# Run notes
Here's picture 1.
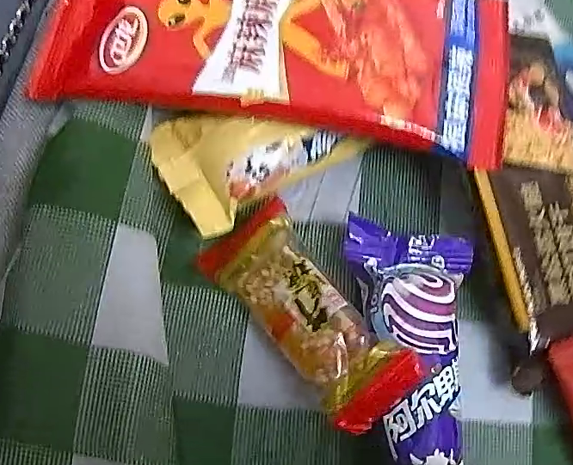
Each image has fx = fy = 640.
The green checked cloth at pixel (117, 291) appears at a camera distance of 0.160 m.
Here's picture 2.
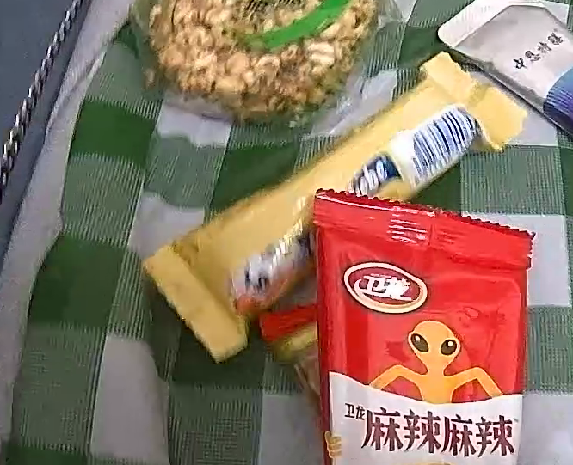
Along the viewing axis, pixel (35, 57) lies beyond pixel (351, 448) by 0.077 m.
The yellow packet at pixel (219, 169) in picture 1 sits 0.185 m from the camera.
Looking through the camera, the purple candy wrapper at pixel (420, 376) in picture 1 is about 0.142 m away.
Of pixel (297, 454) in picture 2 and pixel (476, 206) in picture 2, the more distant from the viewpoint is pixel (476, 206) in picture 2.
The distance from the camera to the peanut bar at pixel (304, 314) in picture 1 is 0.170 m.
